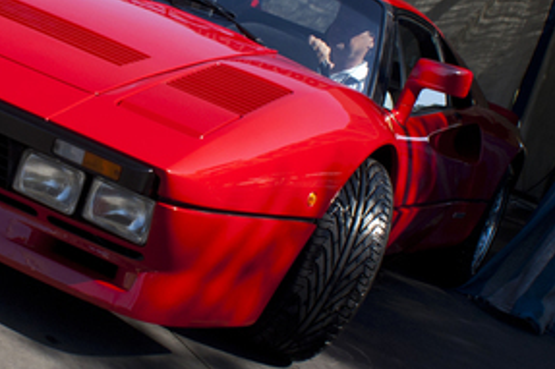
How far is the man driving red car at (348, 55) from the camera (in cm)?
367.6
